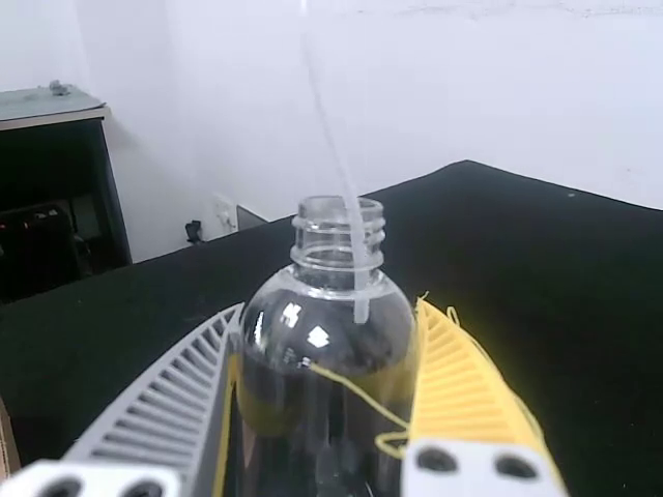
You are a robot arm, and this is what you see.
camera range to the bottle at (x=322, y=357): 4.3in.
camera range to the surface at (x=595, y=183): 23.9in.
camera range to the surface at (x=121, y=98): 57.8in.
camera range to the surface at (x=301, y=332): 4.4in.
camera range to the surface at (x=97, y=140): 55.6in.
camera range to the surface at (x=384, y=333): 4.4in.
